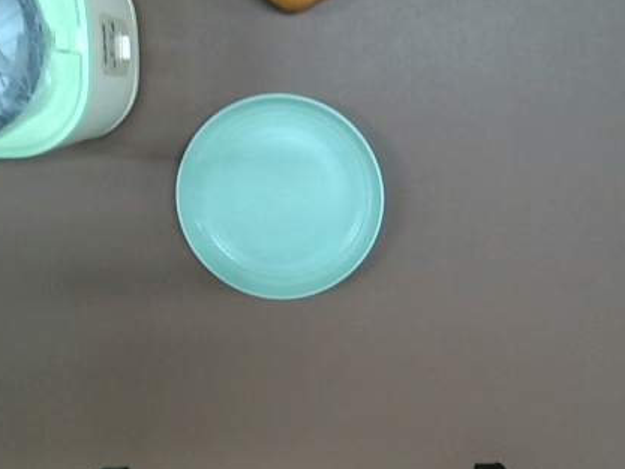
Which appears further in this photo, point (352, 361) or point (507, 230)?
point (352, 361)

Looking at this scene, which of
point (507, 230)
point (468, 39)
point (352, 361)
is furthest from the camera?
point (352, 361)

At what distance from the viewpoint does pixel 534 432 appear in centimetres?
63.1

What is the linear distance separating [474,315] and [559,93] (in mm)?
237

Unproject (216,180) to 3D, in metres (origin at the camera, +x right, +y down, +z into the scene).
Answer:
(-0.092, -0.052, 0.569)

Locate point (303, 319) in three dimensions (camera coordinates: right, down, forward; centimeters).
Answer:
(-0.9, 9.0, 60.6)

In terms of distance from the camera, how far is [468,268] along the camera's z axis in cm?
58.9

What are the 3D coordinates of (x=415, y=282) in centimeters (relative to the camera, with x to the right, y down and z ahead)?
(10.8, 5.0, 59.4)

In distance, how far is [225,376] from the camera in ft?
2.05

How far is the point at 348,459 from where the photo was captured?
64.4 cm

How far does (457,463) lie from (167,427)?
13.05 inches

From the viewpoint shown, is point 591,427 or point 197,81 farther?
point 591,427

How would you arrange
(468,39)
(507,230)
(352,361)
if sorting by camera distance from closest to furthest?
(468,39)
(507,230)
(352,361)

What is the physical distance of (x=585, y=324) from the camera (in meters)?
0.60

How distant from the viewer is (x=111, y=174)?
1.895 ft

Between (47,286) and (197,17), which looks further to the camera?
(47,286)

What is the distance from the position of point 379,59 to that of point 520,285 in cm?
27.1

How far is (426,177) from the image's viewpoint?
1.867ft

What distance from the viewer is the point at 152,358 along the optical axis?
62.1 centimetres

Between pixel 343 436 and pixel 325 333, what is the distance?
12.7 centimetres

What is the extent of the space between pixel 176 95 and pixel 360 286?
0.26m

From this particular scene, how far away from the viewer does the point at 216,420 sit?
2.088ft

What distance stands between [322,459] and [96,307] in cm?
29.8
